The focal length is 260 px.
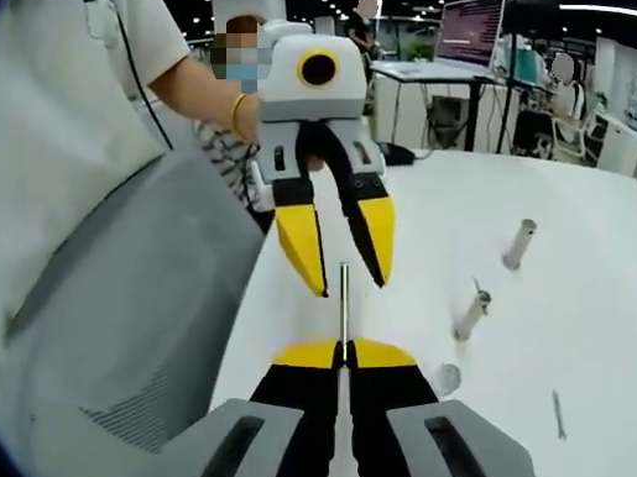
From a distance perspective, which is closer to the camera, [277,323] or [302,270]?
[302,270]

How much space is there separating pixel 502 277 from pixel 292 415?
297 mm

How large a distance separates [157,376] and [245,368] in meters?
0.09

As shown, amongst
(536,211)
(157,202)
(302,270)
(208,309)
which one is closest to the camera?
(302,270)

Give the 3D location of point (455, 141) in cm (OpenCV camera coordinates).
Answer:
(127.4, -90.1, 209.2)

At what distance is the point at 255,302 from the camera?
275 mm

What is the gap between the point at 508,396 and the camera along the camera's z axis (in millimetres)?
153

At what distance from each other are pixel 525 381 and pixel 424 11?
597.2 centimetres

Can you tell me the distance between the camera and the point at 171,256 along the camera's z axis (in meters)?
0.24

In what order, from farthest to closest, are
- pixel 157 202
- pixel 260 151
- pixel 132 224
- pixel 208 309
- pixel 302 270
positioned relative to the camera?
1. pixel 208 309
2. pixel 157 202
3. pixel 132 224
4. pixel 260 151
5. pixel 302 270

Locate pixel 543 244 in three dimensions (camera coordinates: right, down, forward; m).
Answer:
(0.323, 0.013, 0.276)

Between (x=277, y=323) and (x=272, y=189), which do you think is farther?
(x=277, y=323)

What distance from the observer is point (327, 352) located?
3.79 inches

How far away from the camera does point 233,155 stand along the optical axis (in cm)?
75.5

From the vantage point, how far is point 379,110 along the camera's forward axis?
194.4 centimetres

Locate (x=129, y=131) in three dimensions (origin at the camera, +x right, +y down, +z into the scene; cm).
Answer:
(-19.8, -10.6, 20.2)

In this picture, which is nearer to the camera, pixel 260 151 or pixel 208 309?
pixel 260 151

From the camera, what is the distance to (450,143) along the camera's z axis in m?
2.17

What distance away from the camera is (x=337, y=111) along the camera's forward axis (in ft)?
0.58

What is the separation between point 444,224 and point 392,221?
0.798ft

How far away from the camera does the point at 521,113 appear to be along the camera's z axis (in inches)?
59.72

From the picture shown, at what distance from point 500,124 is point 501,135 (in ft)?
0.33

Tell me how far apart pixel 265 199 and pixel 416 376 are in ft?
0.39
